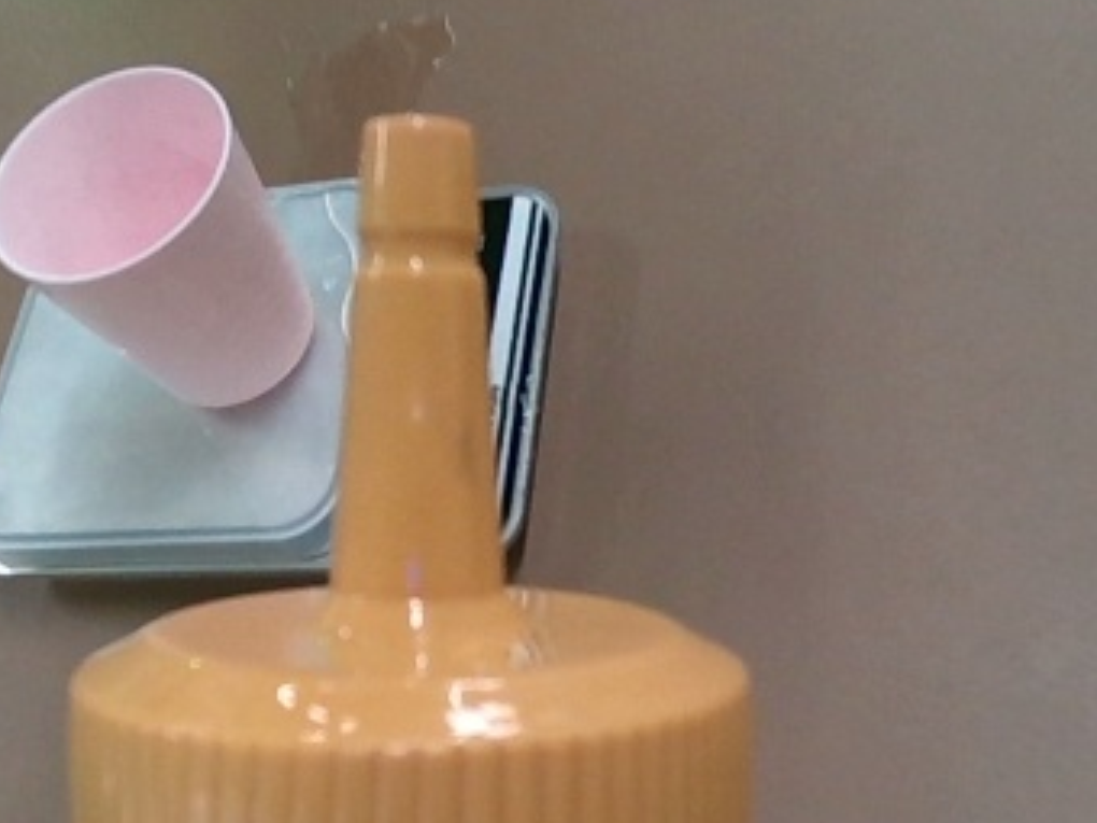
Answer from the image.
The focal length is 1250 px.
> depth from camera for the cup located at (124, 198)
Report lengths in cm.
Its depth is about 39 centimeters.
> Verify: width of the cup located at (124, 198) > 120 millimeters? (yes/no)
no
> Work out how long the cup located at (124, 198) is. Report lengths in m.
My estimate is 0.10 meters.
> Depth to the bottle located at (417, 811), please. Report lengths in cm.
Estimated at 7 centimeters.
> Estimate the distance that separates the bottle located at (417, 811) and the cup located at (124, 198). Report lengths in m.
Approximately 0.36 meters.
